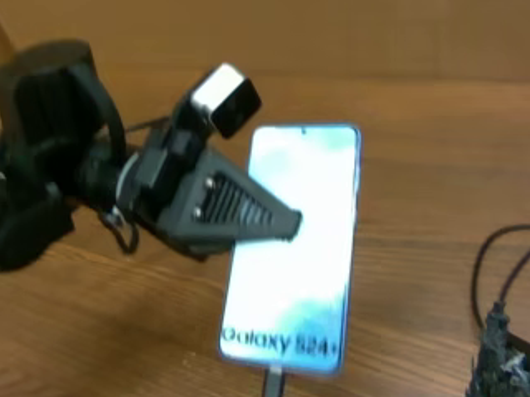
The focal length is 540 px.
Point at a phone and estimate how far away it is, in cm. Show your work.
Location: (290, 275)
Edge pixels: (279, 368), (303, 126)
Apparent size = √((303 − 279)² + (368 − 126)²) = 243 px
True size ≈ 15.4 cm
Distance = focal length × true size ÷ apparent size = 540 × 15.4 ÷ 243 = 34.2 cm
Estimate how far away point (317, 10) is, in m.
0.741
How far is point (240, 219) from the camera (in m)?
0.340
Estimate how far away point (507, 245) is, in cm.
53.3
